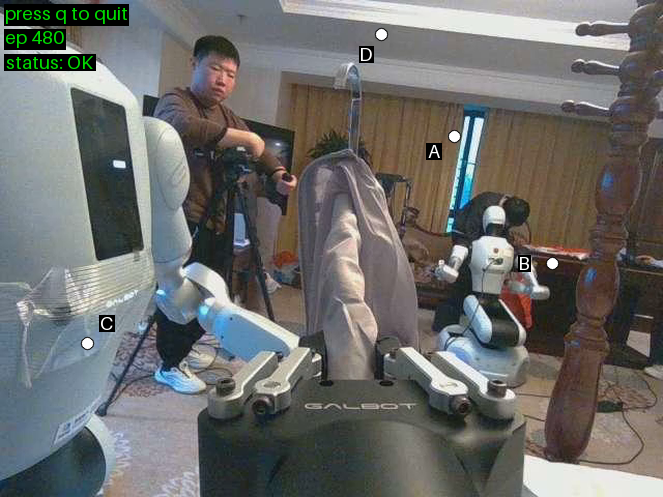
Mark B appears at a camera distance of 3.01 metres.
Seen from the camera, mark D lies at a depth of 3.47 metres.
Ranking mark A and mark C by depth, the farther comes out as mark A.
